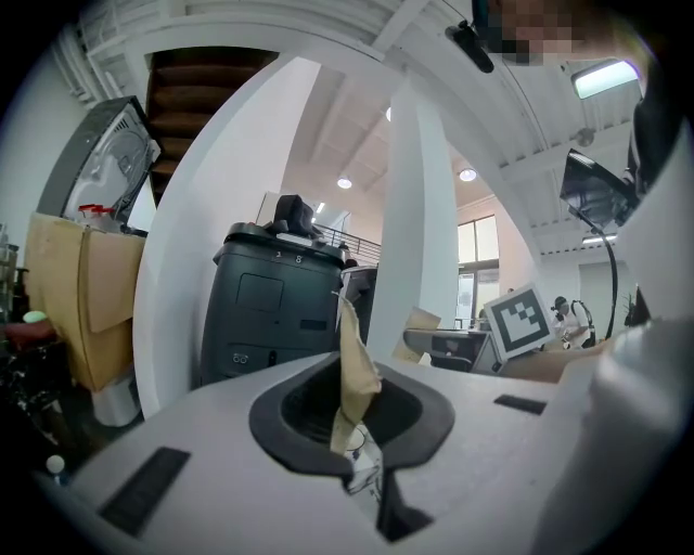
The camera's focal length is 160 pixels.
1. Could you tell me how far apart the dark bin at column 272, row 309 and the surface at column 299, row 213 really are?
16 inches
2. distance from camera to the surface at column 322, row 137?
158 inches
3. Find the distance between the dark bin at column 272, row 309 and the camera.
22 inches
4. Say whether the surface at column 299, row 213 sits closer to the lens than the surface at column 234, row 375 does.
no
5. Would the surface at column 332, row 348 be farther from the viewpoint than the surface at column 346, row 199?
no
6. How far is the surface at column 311, row 261 from me, looking through this camera?
25 inches
